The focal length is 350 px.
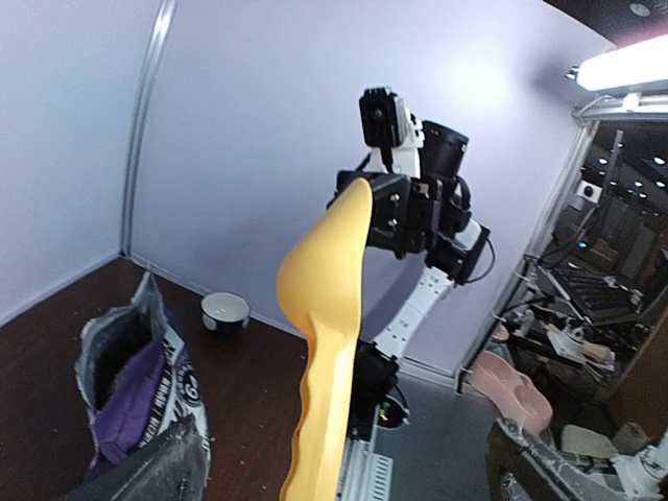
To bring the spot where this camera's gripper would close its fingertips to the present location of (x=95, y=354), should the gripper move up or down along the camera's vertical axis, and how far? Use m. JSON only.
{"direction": "down", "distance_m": 0.037}

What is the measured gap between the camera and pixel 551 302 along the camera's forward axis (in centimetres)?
74.8

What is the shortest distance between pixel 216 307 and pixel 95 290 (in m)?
0.322

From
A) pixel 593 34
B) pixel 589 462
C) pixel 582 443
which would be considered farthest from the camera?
pixel 582 443

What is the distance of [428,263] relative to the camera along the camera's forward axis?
671mm

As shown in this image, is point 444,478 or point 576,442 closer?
point 444,478

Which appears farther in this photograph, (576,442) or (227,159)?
(576,442)

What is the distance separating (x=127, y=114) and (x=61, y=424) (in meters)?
0.732

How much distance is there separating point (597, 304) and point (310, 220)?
0.662 metres

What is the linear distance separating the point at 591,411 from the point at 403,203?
3061 millimetres

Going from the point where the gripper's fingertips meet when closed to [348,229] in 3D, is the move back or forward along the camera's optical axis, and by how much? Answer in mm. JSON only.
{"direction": "forward", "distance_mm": 107}

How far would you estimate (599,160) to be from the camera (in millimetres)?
581

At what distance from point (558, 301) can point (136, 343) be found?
2.830ft

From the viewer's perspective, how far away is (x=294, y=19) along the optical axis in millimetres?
640

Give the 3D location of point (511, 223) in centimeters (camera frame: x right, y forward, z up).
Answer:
(37.1, 71.0, 8.2)

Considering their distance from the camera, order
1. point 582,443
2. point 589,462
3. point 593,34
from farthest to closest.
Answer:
point 582,443
point 589,462
point 593,34

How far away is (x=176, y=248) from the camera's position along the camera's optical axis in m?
0.903

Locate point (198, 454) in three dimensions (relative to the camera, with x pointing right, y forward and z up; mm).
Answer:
(-44, 90, -59)

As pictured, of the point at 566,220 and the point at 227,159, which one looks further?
the point at 227,159

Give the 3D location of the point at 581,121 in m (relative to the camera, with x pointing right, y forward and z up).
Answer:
(0.503, 0.584, 0.294)

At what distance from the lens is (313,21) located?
63.6 centimetres

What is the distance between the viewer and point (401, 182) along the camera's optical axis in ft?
0.927

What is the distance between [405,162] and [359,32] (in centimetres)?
50.3

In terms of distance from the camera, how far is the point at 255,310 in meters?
0.925

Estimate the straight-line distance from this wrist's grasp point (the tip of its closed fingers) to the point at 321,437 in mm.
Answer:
61

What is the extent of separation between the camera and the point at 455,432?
687 mm

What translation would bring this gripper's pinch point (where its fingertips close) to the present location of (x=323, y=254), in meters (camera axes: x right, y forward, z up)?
(-0.012, 0.094, 0.057)
